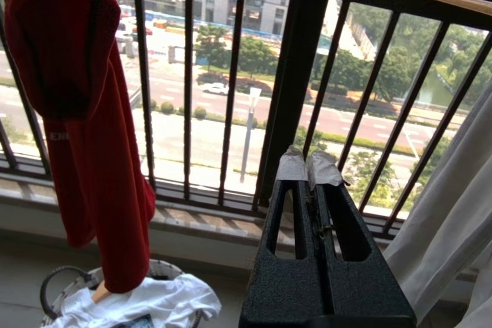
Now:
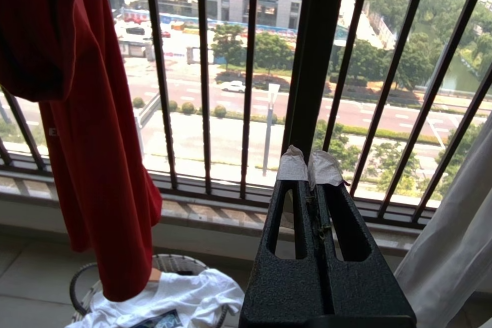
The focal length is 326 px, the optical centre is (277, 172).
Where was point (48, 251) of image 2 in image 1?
[16, 251]
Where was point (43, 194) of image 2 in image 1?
[14, 193]
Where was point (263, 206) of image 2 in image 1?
[240, 213]
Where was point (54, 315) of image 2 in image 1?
[22, 319]
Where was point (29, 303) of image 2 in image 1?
out of view
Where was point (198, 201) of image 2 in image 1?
[176, 206]
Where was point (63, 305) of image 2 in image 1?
[30, 308]
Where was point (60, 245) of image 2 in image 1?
[30, 246]
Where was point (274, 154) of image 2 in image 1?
[253, 159]
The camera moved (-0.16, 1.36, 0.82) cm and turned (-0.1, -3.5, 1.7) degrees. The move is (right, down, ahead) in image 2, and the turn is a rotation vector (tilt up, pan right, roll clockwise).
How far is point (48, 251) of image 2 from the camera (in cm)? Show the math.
Same point in image 1: (16, 251)
Lens distortion: small
Without the rotation = (16, 251) rotated by (0.1, 3.5, -1.7) degrees = (50, 254)
Disparity in y = 254 - 251 = 3 px, too small to triangulate
Estimated depth ≈ 134.7 cm
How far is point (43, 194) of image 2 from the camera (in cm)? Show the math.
Same point in image 1: (14, 193)
Lens distortion: small
Without the rotation = (14, 193) rotated by (0.1, 3.5, -1.7) degrees = (46, 199)
Disparity in y = 199 - 194 = 5 px, too small to triangulate
Estimated depth ≈ 123.1 cm
